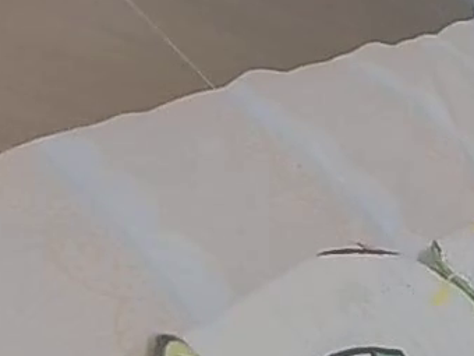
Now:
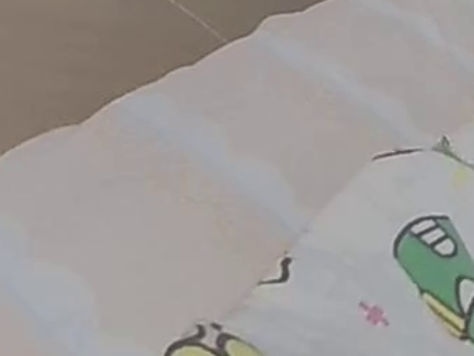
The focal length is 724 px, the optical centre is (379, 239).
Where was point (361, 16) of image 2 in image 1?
[359, 84]
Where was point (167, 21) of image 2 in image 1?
[169, 70]
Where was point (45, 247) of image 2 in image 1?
out of view
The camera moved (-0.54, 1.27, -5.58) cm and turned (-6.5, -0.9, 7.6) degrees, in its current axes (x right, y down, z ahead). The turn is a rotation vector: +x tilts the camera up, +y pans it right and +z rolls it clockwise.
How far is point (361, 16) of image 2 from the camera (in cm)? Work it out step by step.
Match in image 1: (359, 84)
Lens distortion: too large to triangulate
Depth by eye ≈ 34.0 cm
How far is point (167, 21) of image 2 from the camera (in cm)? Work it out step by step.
Match in image 1: (169, 70)
Lens distortion: too large to triangulate
Depth by eye ≈ 98.7 cm
